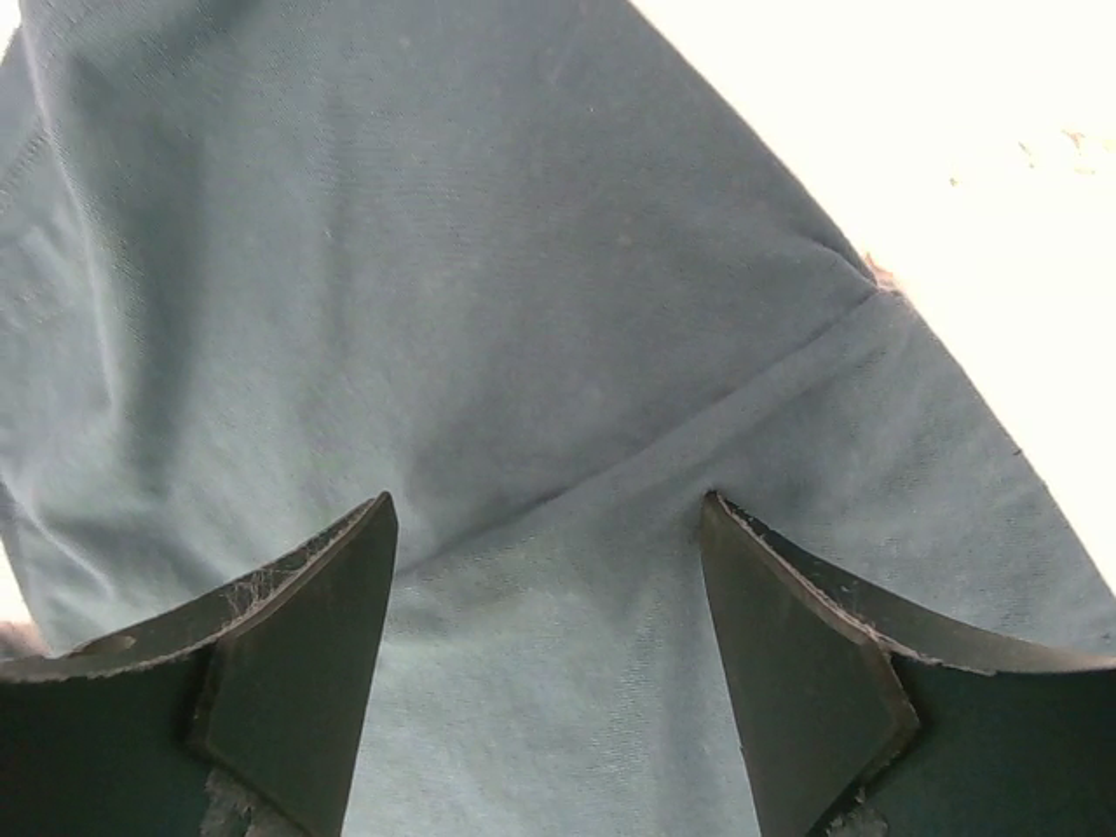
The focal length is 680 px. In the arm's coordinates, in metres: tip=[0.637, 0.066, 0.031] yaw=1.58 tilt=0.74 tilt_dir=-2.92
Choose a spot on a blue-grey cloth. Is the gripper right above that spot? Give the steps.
Blue-grey cloth: pixel (459, 257)
Where the gripper would land: (552, 505)
Offset right in the picture ~ -0.020 m
Offset up in the picture ~ 0.056 m
Picture right, in the arm's axes = (cos(yaw), sin(yaw)) = (cos(1.58), sin(1.58)) = (-0.009, 1.000)
Picture up, in the arm's axes = (-sin(yaw), cos(yaw)) = (-1.000, -0.009)
Move = offset right * picture right + offset up * picture up = -0.020 * (-0.009, 1.000) + 0.056 * (-1.000, -0.009) = (-0.056, -0.021) m
Target = tip + move = (0.637, 0.066) + (-0.056, -0.021) = (0.581, 0.045) m
Distance to move = sqrt((-0.056)**2 + (-0.021)**2) = 0.060 m
Lined up (within 0.02 m)? 0.060 >= 0.02, so no
